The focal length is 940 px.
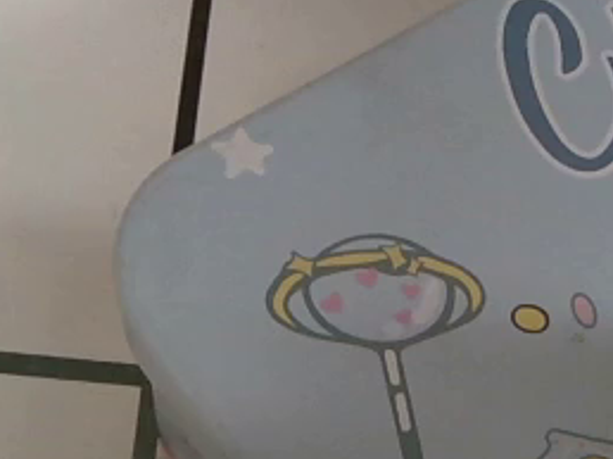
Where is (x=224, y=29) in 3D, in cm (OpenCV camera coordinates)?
(-1.6, -4.0, 19.8)

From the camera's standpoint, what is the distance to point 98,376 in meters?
0.165

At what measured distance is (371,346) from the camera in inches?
3.69

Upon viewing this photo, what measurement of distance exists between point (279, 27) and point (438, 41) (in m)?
0.095

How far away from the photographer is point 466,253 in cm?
9.9

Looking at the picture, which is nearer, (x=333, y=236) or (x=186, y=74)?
(x=333, y=236)

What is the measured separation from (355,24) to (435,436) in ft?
0.420

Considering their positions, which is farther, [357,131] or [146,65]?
[146,65]

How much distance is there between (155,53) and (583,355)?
0.124m

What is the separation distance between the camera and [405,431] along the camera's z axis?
9.1 centimetres

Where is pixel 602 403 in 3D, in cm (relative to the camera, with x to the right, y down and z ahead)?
(3.0, 1.8, 9.4)

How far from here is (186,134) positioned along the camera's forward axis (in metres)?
0.187

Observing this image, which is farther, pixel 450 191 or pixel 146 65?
pixel 146 65

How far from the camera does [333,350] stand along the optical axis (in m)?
0.093

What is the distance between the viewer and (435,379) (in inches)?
3.66

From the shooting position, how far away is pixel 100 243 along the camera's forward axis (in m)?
0.176

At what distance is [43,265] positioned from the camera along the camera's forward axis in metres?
0.173

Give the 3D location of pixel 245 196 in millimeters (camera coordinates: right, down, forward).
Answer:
(-6, -3, 100)

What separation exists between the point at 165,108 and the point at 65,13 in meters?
0.029

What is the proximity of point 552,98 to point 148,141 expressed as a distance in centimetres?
9.7
